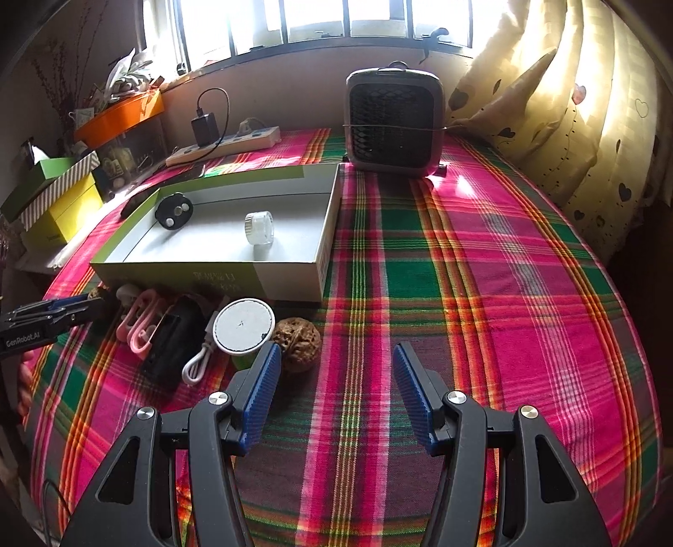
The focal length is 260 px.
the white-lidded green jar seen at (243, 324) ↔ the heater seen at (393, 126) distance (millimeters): 249
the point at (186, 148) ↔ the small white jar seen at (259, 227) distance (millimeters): 476
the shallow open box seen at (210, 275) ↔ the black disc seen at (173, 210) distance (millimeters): 156
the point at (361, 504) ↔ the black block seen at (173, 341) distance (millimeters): 137
